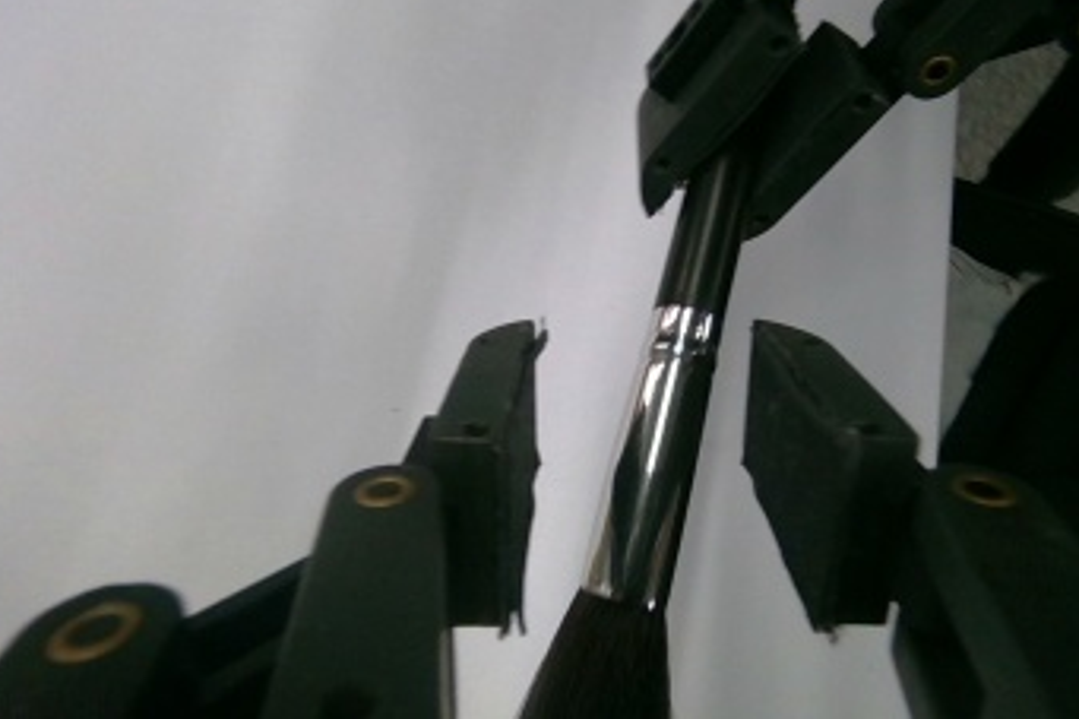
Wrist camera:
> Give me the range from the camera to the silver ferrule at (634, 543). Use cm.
9.4cm
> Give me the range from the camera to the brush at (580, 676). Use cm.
7.8cm
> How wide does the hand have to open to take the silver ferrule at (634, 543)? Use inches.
0.5in
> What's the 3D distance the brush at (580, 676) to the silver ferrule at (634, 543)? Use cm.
2.1cm
